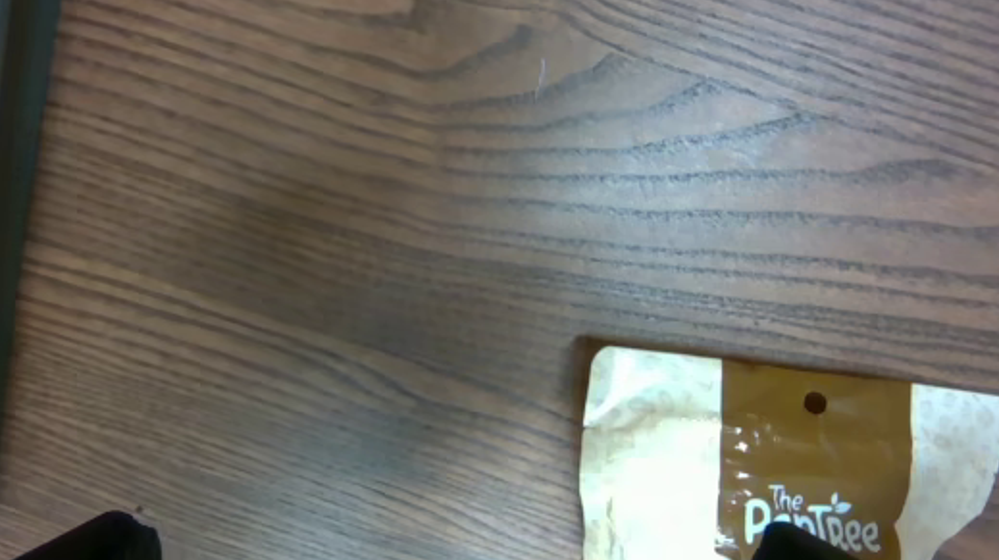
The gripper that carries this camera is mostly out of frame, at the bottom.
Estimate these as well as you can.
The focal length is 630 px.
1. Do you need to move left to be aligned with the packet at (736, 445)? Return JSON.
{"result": false}
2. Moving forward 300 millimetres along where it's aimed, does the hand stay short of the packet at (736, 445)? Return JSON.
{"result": false}
